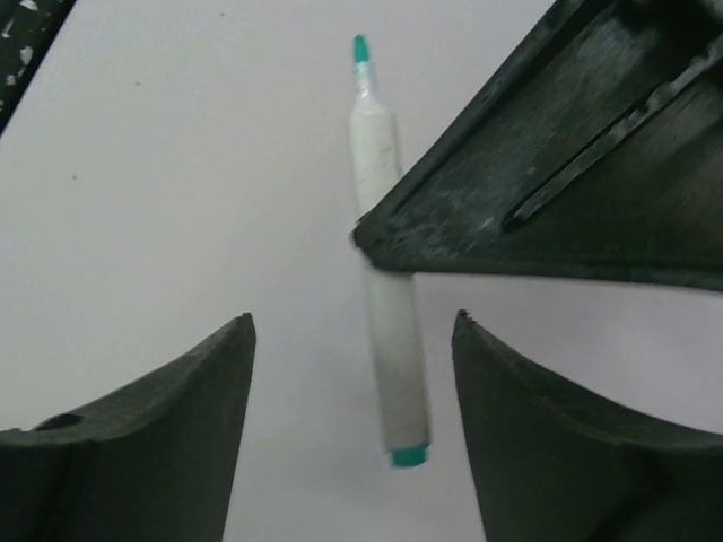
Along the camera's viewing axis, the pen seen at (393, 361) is 124 millimeters out.
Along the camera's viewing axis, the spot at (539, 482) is 79 millimeters out.
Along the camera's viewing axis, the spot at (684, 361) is 455 millimeters out.
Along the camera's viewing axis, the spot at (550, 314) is 349 millimeters out.
